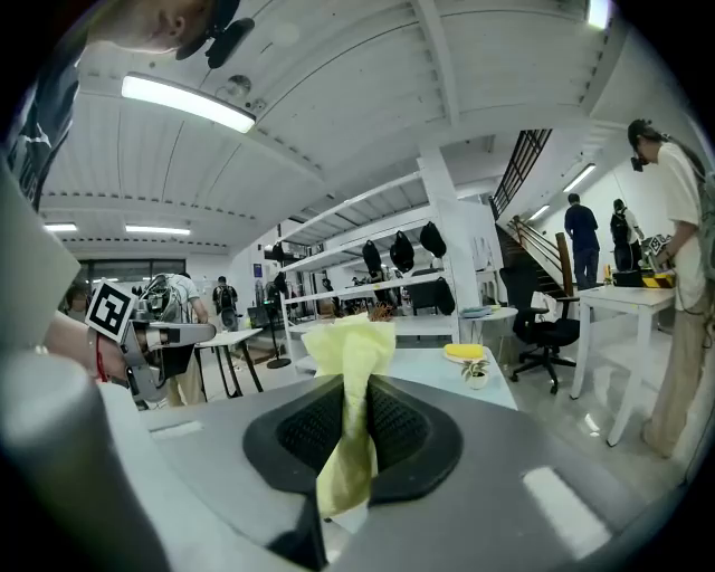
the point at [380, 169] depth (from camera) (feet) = 7
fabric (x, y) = [353, 363]
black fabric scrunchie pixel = Can't see any black fabric scrunchie.
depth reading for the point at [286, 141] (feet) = 5
